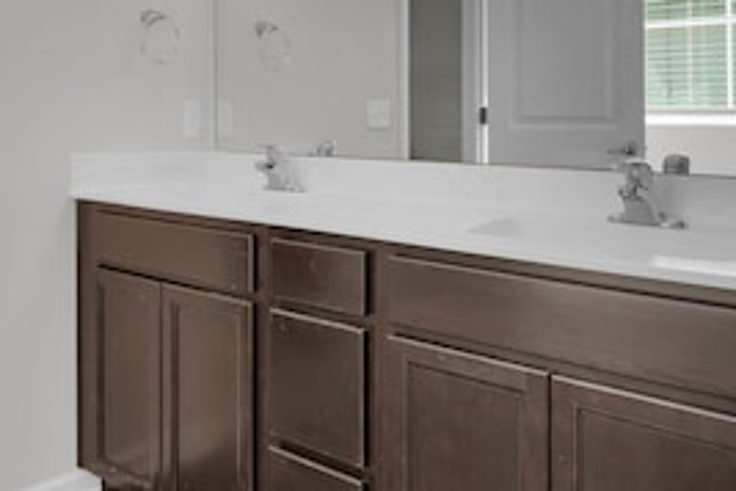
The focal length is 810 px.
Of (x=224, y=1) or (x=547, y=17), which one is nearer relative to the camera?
(x=547, y=17)

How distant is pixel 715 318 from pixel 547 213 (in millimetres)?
684

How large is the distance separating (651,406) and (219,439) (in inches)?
40.6

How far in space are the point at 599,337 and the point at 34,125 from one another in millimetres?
1545

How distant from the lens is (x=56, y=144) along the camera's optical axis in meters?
2.22

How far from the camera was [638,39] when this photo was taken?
6.12 feet

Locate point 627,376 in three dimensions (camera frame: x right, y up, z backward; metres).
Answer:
(0.39, -0.19, -1.45)

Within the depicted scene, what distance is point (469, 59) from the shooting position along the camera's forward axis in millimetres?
2115

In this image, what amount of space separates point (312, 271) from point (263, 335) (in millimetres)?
228

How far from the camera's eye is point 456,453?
1648 mm

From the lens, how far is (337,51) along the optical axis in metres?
2.38

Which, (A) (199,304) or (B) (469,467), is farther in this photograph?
(A) (199,304)

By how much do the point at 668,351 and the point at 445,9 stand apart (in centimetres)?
111

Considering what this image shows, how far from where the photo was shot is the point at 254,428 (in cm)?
197

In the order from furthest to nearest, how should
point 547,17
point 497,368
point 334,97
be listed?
1. point 334,97
2. point 547,17
3. point 497,368

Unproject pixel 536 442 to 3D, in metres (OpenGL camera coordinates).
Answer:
(0.27, -0.32, -1.55)

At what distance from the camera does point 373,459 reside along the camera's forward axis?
1769 mm

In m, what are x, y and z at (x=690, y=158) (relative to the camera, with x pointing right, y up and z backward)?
(0.65, 0.20, -1.83)

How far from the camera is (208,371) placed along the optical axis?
2.04 m

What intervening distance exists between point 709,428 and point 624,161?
2.17 ft

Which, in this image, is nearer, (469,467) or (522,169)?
(469,467)

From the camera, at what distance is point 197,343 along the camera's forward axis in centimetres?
205

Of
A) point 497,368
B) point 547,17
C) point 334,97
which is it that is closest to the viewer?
point 497,368
